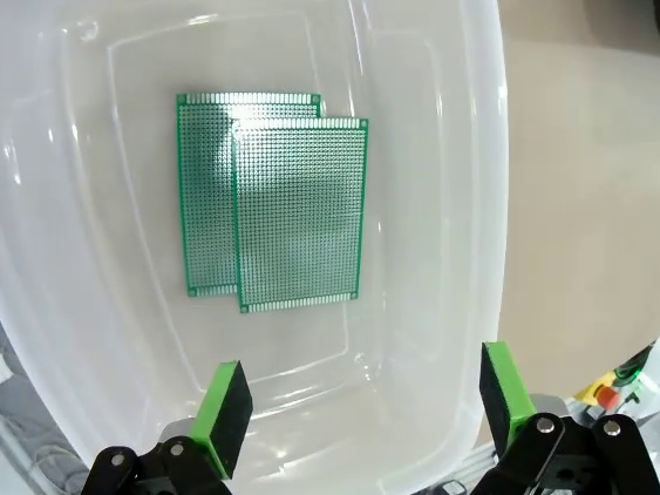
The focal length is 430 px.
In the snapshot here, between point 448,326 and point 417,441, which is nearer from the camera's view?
point 448,326

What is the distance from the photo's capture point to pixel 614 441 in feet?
0.30

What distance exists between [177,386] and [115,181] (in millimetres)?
150

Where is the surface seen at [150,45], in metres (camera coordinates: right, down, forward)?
(-0.096, -0.109, 0.198)

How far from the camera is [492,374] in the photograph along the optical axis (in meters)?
0.14

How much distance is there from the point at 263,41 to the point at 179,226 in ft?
0.39

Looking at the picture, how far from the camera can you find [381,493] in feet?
0.80

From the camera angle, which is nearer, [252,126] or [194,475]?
[194,475]

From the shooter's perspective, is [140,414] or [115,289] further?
[140,414]

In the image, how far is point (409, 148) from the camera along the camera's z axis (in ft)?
0.76

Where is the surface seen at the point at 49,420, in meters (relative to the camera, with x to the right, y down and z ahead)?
(-1.028, 0.642, 1.238)

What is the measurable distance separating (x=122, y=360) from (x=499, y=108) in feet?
0.88

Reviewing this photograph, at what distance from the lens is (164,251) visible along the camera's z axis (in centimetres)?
24.3

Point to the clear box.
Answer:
(482,165)

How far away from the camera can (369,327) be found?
31.2cm

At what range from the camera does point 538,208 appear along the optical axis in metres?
0.33

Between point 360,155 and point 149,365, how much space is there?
198 mm

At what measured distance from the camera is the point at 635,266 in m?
0.42
